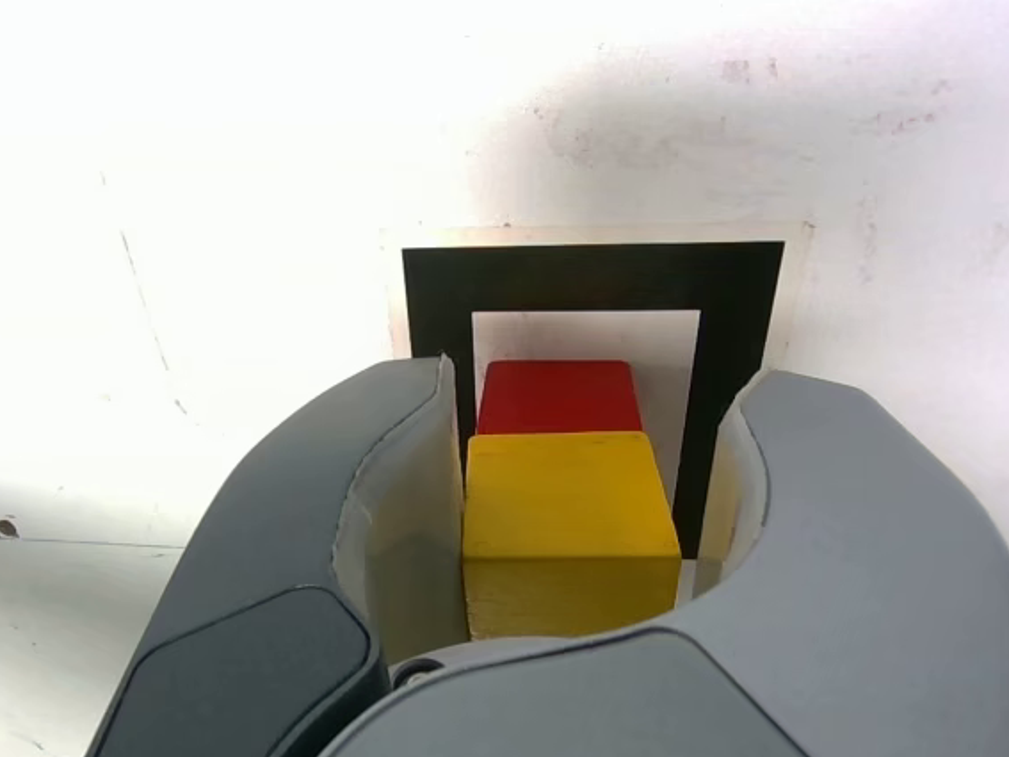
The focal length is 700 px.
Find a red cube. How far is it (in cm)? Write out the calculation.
Pixel: (554, 392)
Endpoints: (483, 397), (636, 397)
Apparent size = 636 - 483 = 153 px
True size ≈ 3.9 cm
Depth = focal length * true size / apparent size = 700 * 3.9 / 153 = 17.8 cm
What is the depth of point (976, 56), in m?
0.148
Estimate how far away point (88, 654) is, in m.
0.300
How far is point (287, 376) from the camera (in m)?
0.213
